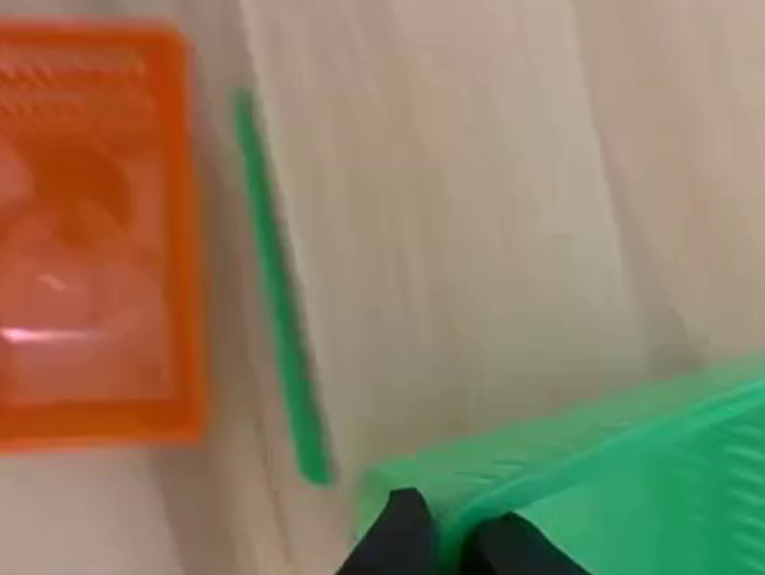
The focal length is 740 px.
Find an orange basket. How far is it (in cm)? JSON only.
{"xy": [26, 163], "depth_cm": 31.4}
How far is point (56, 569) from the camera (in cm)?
31.8
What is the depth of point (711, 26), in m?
0.210
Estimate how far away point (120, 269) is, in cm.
32.2
